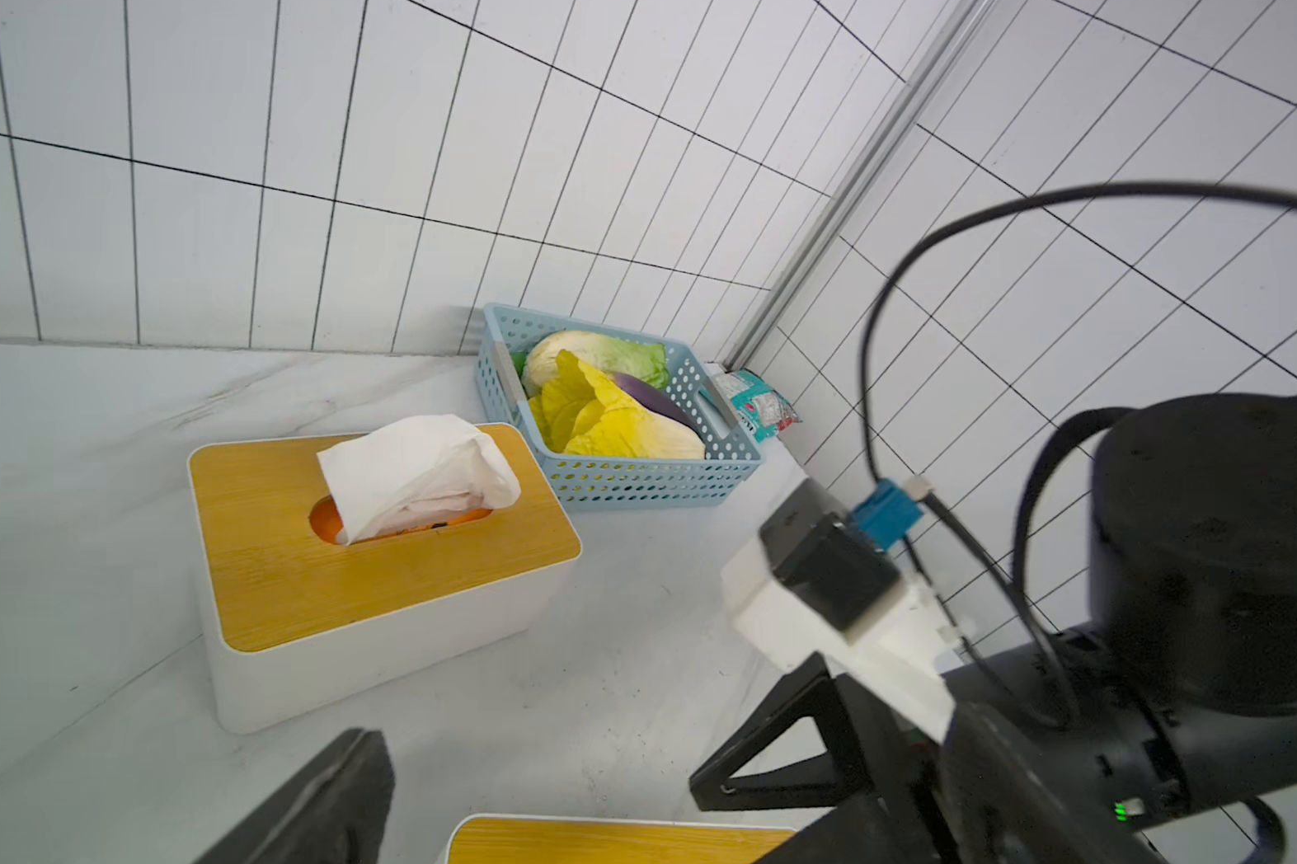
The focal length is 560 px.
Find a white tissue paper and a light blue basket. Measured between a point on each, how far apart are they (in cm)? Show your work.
White tissue paper: at (429, 468), depth ≈ 31.5 cm
Light blue basket: at (594, 482), depth ≈ 52.3 cm
Offset in the image plane ≈ 8.2 cm
Depth offset = 52.3 - 31.5 = 20.8 cm
Distance = √(offset in the image plane² + depth offset²) = √(8.2² + 20.8²) = 22.4 cm
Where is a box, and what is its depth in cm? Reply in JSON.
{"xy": [324, 620], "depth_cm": 28.4}
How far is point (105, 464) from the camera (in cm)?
37.4
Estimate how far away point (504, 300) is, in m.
0.657
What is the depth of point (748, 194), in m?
0.763
